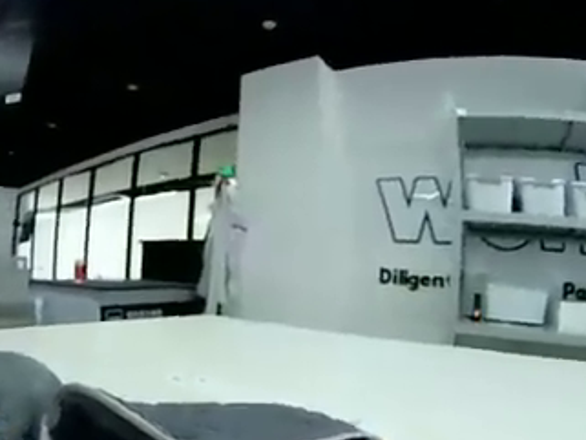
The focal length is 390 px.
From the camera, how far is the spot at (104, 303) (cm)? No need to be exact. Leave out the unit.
213
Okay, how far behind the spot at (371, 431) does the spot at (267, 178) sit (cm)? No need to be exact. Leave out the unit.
267
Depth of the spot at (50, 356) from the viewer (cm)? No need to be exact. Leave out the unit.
46
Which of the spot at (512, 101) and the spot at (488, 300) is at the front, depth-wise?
spot at (488, 300)
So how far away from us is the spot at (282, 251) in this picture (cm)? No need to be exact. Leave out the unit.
285
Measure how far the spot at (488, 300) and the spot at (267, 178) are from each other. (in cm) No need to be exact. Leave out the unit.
182
